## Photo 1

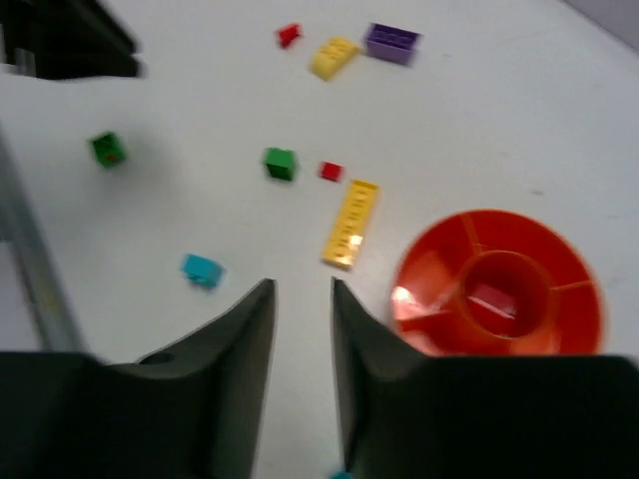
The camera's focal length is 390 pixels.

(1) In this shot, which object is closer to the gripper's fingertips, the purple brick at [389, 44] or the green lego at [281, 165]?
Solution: green lego
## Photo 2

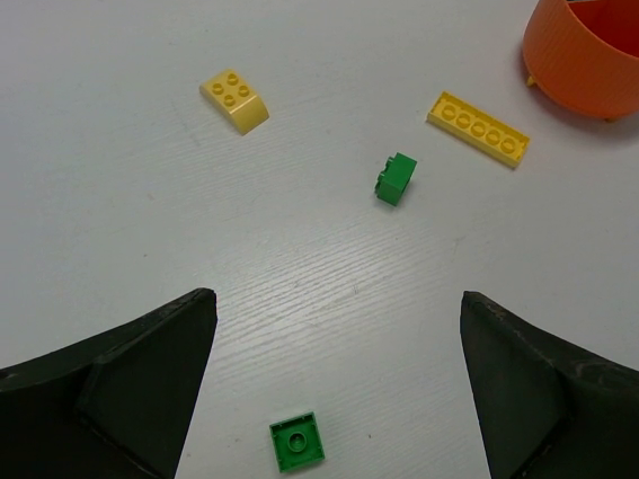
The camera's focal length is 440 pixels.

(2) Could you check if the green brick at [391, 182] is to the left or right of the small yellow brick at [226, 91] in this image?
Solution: right
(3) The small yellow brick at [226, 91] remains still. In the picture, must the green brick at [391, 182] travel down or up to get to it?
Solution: up
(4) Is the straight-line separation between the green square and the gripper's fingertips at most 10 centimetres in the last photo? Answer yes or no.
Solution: no
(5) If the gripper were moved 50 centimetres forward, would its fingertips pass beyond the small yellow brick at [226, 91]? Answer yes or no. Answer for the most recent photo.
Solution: yes
